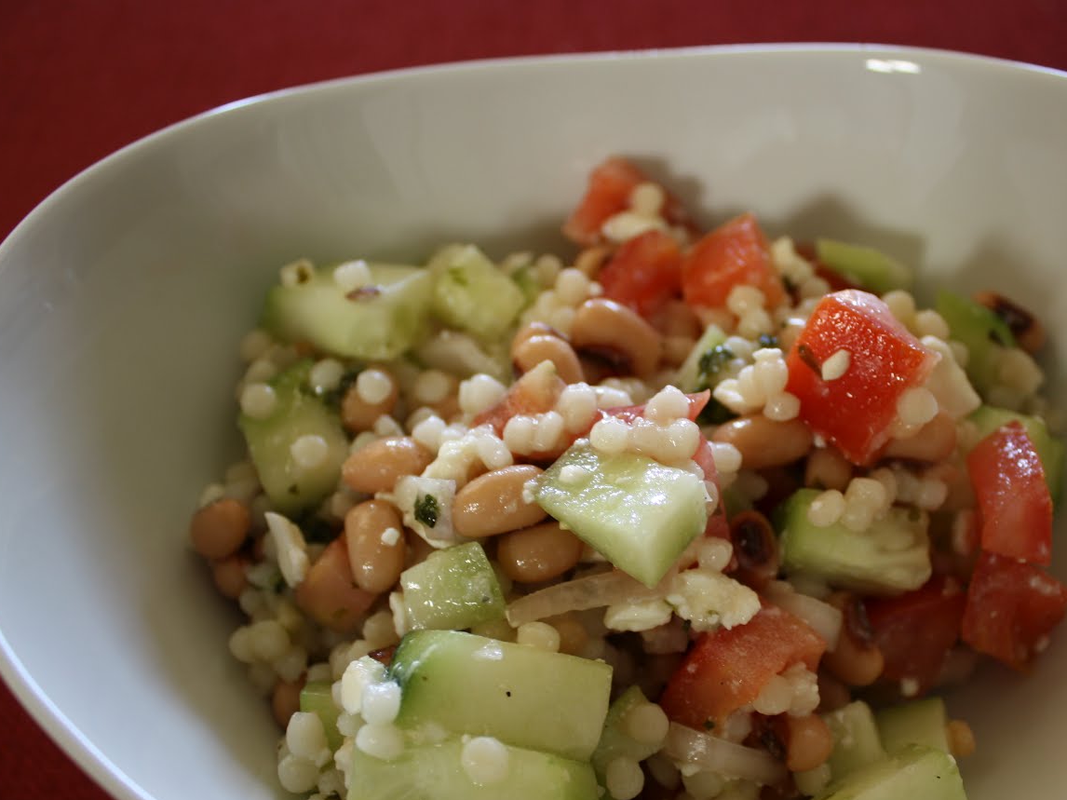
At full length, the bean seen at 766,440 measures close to 1.0 cm.
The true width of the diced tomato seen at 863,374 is 1.5 cm.
